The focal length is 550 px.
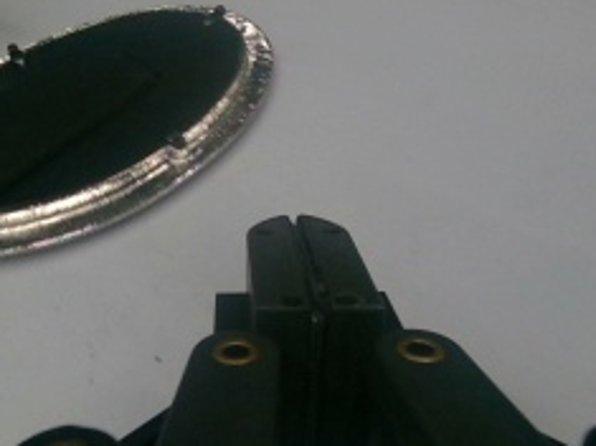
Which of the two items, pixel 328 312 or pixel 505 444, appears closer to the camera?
pixel 505 444

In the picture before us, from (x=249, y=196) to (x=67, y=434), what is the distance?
0.141m

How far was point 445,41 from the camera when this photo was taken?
0.248m

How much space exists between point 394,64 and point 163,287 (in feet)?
0.453

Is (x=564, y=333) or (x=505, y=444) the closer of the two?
(x=505, y=444)

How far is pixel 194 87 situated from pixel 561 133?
142 mm

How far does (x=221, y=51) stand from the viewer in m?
0.240

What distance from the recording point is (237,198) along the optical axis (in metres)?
0.190

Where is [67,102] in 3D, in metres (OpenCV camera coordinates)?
(-0.093, -0.049, 0.214)

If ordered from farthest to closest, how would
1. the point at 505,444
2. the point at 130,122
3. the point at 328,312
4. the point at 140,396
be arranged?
the point at 130,122, the point at 140,396, the point at 328,312, the point at 505,444

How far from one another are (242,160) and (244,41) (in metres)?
0.073

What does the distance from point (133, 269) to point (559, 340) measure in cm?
12.6

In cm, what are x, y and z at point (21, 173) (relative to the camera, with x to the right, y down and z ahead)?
(-9.9, -1.8, 18.7)

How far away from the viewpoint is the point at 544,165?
203 millimetres

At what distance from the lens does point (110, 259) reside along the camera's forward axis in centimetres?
17.4

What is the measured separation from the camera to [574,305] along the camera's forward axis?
0.547ft

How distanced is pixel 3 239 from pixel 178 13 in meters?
0.143

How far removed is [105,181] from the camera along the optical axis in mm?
189

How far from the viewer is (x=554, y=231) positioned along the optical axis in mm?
184

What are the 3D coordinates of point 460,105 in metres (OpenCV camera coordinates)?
(0.062, -0.046, 0.222)

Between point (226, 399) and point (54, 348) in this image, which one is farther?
point (54, 348)

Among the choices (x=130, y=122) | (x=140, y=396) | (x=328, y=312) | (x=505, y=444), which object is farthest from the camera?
(x=130, y=122)

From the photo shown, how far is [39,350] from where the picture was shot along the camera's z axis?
0.152m
